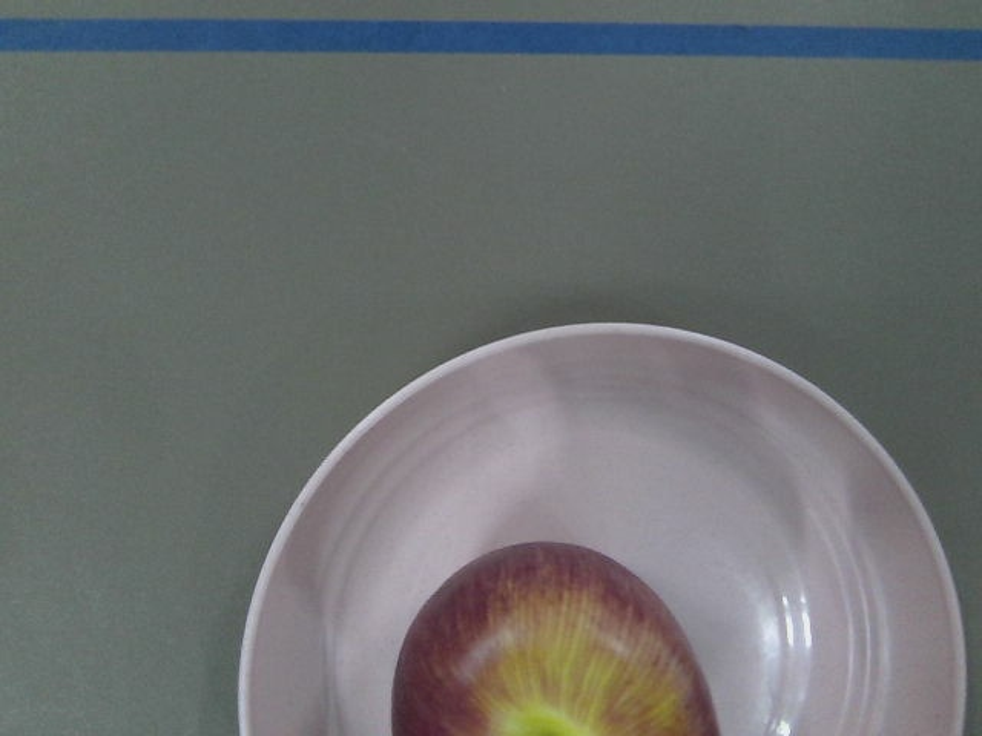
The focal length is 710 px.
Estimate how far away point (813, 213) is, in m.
0.226
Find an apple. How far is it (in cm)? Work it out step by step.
Position in the image: (543, 640)
Edges: (405, 638), (685, 638)
Size in pixels = 685 - 405 = 280 px
Actual size: about 6.5 cm
Distance = focal length * actual size / size in pixels = 710 * 6.5 / 280 = 16.5 cm
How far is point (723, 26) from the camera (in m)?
0.225
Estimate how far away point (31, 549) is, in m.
0.216
